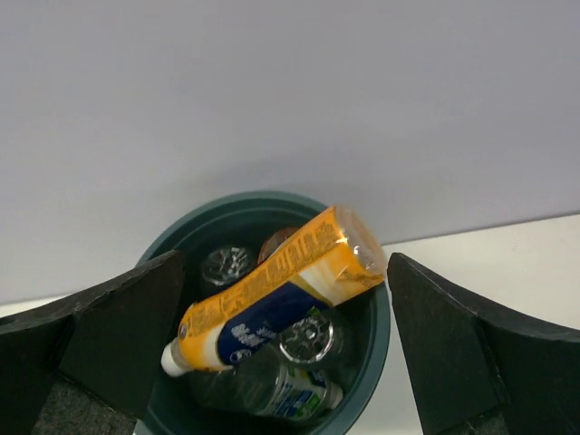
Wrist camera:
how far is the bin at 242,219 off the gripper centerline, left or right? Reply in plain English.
2.0 in to the left.
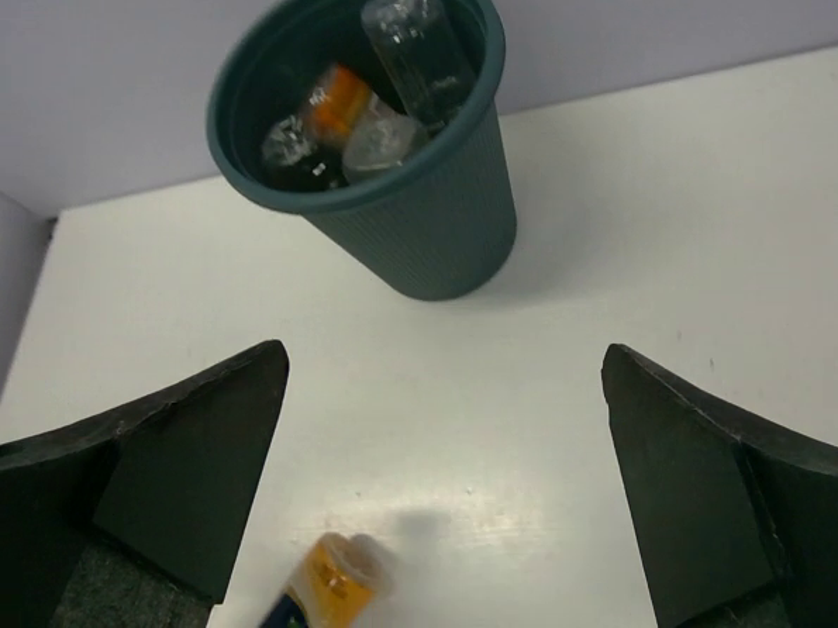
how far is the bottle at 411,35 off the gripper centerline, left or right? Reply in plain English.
1.3 in to the left.
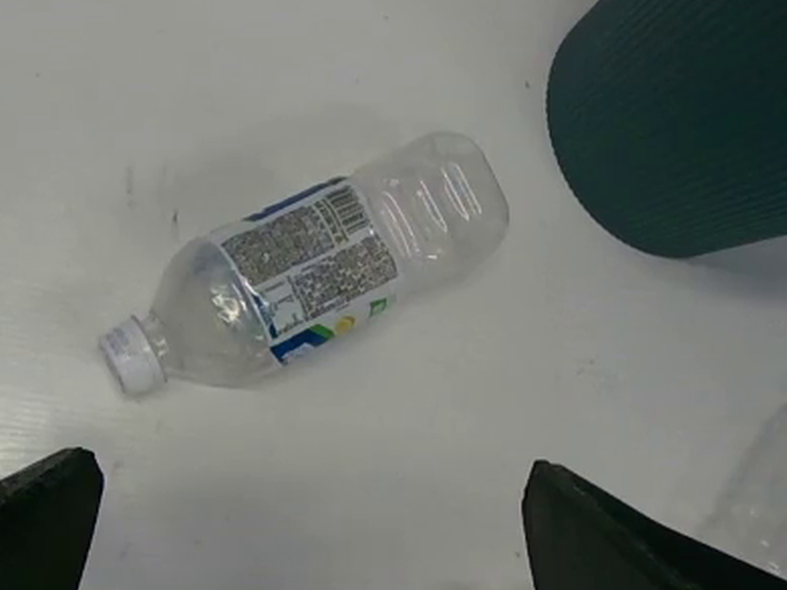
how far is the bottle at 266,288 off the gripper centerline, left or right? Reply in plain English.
1.0 in to the left.
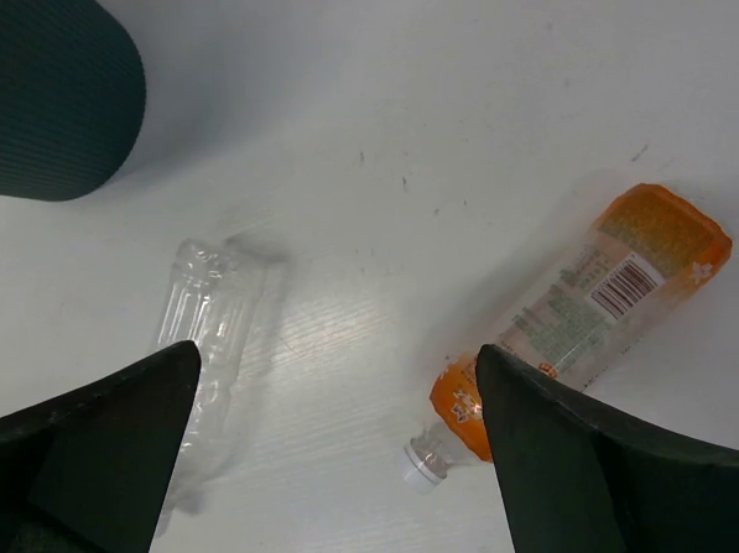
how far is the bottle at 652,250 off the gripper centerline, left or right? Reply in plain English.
6.2 in to the right.
